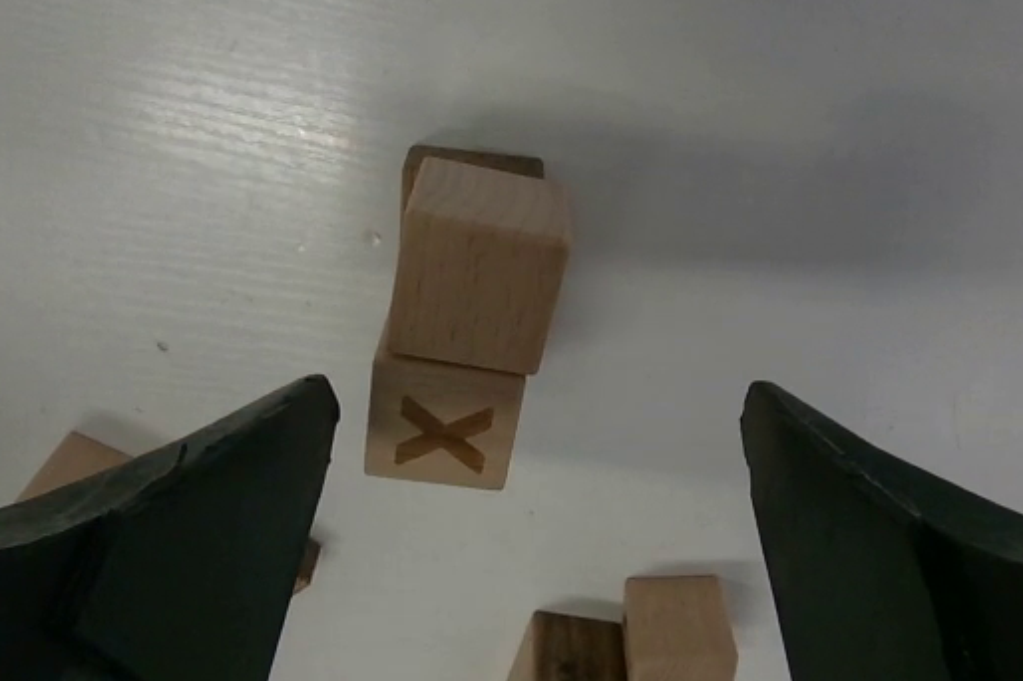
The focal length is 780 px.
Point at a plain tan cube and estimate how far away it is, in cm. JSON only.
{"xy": [681, 650], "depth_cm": 22.4}
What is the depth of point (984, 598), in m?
0.064
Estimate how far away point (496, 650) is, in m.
0.260
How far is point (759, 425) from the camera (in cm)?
13.9
